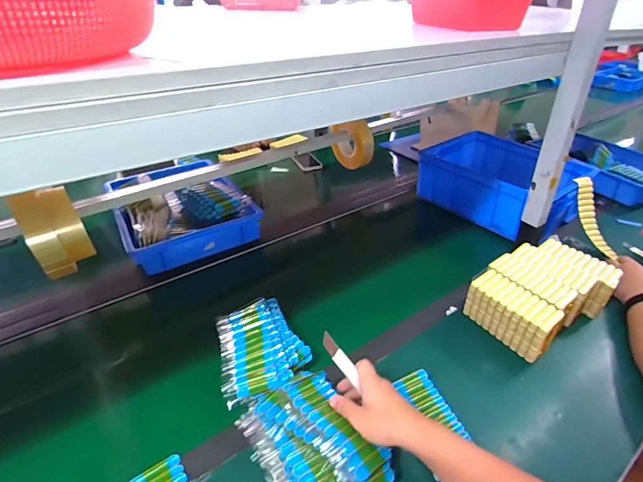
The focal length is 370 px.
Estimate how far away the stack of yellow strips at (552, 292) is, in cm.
74.8
